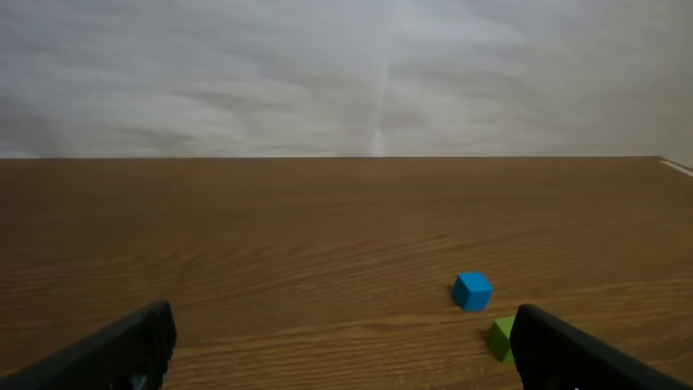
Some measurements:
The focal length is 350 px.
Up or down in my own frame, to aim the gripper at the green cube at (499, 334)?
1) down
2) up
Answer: 1
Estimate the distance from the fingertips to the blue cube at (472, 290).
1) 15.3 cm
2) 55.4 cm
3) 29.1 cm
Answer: 3
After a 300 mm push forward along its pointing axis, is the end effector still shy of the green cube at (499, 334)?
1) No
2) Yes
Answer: 1
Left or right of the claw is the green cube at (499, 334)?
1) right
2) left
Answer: 1
